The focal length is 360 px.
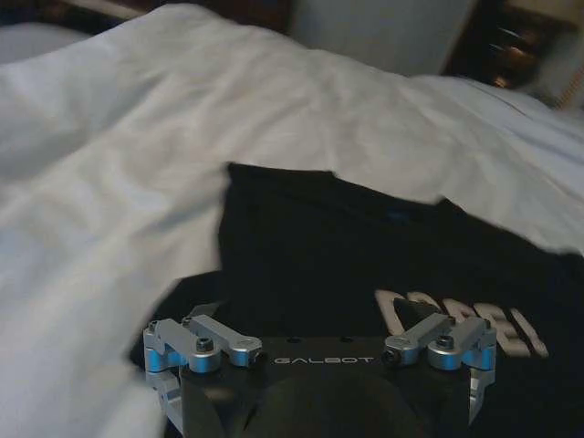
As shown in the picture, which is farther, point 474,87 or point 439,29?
point 439,29

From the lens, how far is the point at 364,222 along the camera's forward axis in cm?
42.0

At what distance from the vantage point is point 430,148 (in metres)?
0.74

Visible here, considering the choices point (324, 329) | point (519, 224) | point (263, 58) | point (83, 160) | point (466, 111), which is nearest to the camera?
point (324, 329)

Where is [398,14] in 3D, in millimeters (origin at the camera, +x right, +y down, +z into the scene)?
(903, -1827, 3088)

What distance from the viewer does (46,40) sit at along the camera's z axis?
1.17 meters

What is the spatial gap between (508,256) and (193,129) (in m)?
0.47

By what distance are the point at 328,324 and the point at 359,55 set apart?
11.140 feet

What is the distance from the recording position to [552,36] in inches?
84.43

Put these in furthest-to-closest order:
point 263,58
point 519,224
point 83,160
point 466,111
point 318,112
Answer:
point 466,111, point 263,58, point 318,112, point 519,224, point 83,160

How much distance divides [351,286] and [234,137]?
305 mm

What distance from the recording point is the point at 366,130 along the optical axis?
28.35 inches

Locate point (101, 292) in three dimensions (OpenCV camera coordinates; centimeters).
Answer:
(-14.0, 4.9, 26.1)

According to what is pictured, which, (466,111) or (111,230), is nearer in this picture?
(111,230)

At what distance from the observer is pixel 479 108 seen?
118.6 centimetres

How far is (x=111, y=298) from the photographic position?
0.853ft

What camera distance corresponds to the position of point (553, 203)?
27.21 inches

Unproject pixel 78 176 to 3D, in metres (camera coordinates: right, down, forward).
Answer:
(-0.213, -0.049, 0.355)

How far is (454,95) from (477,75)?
7.323ft

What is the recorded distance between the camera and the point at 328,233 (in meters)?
0.38

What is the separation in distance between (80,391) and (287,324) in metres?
0.14

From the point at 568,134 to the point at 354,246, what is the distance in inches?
35.04

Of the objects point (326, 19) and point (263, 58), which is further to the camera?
point (326, 19)
